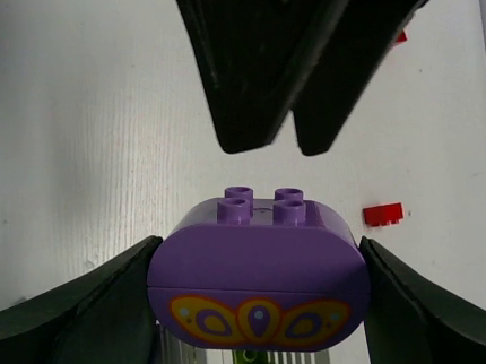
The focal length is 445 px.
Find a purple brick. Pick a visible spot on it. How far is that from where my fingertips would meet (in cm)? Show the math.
Where the fingertips would meet: at (262, 249), depth ≈ 14.9 cm
Purple brick: at (258, 284), depth ≈ 12.0 cm
Ahead = object depth − fingertip depth = 12.0 − 14.9 = -2.9 cm
Right of the fingertips ≈ 0.0 cm
Down from the fingertips ≈ 0.6 cm
Straight-line distance = √(ahead² + right² + down²) = √((-2.9)² + 0.0² + 0.6²) = 3.0 cm
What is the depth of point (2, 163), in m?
0.329
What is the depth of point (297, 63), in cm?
10.3
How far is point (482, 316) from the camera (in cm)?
8.5
